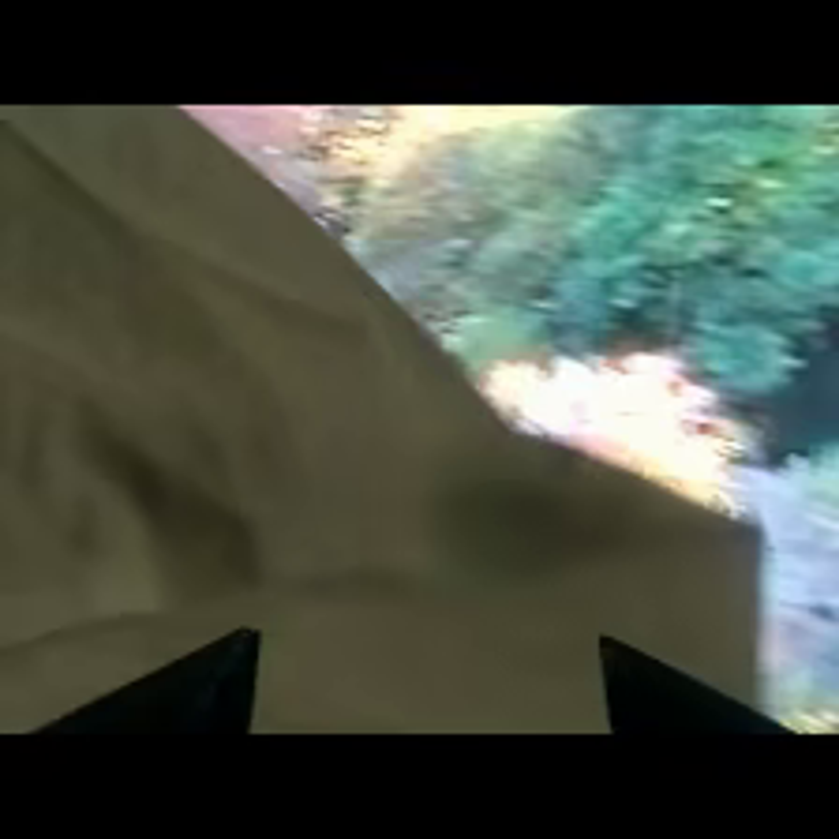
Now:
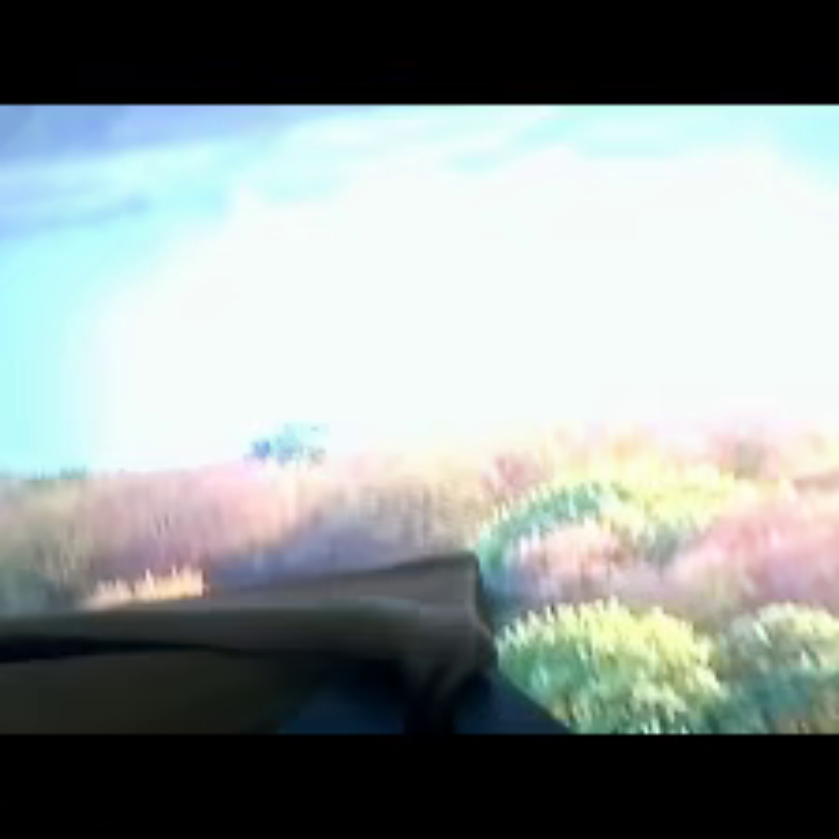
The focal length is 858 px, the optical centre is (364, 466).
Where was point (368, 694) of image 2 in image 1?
on the gripper
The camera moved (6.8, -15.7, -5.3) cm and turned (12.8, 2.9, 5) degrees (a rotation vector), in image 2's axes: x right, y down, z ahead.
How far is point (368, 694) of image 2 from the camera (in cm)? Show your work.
Match in image 1: it moves with the camera, so can't triangulate
Depth ≈ 12.7 cm
